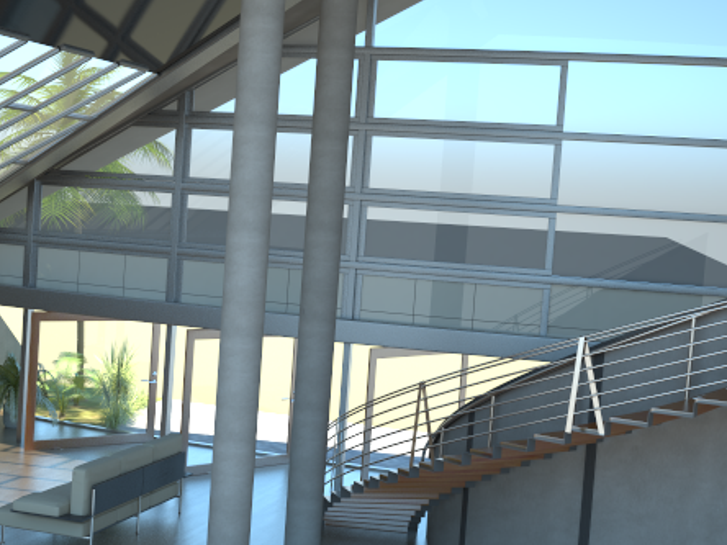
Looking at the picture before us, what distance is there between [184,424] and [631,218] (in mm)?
6268

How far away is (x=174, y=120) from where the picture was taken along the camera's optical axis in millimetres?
19523

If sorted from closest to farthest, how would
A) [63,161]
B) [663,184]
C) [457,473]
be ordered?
[457,473] < [663,184] < [63,161]

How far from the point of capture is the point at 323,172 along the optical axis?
14741 mm

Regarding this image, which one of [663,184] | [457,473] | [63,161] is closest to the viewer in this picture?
[457,473]

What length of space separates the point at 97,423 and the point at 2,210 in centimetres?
341

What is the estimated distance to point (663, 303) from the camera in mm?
18122

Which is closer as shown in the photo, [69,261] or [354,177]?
[354,177]

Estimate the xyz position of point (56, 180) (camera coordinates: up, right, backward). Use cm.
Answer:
(130, -434, -2028)

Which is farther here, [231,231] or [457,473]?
[457,473]

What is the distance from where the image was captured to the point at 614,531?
1347 cm

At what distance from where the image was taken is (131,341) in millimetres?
21219

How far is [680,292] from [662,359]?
4998 millimetres

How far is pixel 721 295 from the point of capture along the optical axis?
709 inches

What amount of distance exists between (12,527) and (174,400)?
10724 millimetres

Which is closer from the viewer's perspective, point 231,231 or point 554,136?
point 231,231

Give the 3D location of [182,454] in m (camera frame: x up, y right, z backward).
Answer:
(-2.12, -2.11, -16.81)

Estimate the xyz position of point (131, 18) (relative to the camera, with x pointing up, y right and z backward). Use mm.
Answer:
(2734, -2491, -15510)

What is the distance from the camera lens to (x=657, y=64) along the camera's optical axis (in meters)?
18.0

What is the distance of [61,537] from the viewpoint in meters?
15.3

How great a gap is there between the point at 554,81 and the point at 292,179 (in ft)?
11.6

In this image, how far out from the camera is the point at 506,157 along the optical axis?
1836 centimetres

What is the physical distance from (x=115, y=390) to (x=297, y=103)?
17.2 feet
